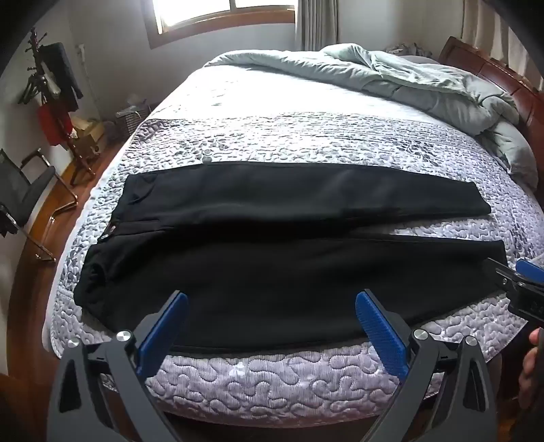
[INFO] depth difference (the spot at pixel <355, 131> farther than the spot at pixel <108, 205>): 0.137 m
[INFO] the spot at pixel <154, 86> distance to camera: 1.485 m
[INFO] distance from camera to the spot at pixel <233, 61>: 1.020 m
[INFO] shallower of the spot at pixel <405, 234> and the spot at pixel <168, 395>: The spot at pixel <168, 395>
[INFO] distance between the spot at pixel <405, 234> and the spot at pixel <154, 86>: 2.359 m
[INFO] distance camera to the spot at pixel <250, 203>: 0.352 m
